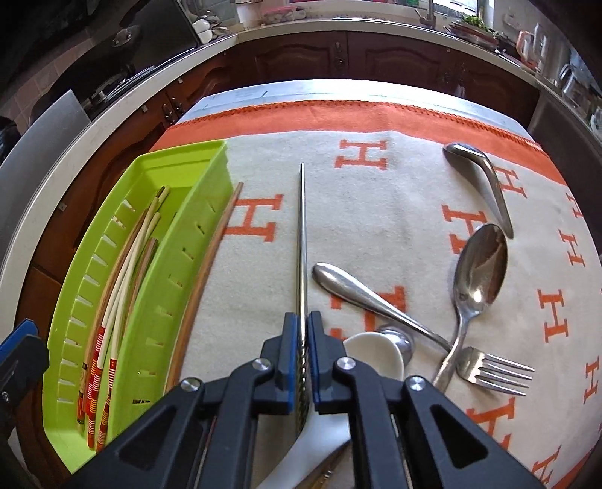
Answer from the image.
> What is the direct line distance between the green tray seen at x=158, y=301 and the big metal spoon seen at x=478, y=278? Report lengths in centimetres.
Estimated: 19.0 centimetres.
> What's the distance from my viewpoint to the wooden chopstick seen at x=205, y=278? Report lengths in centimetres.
It's 15.1 centimetres away.
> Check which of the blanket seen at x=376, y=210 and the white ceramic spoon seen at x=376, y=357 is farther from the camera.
Farther: the blanket
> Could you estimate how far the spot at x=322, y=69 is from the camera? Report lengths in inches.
I'd estimate 22.0 inches.
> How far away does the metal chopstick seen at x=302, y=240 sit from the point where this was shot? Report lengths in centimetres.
I'd say 15.3 centimetres.
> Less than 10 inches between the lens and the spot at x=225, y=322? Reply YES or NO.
YES
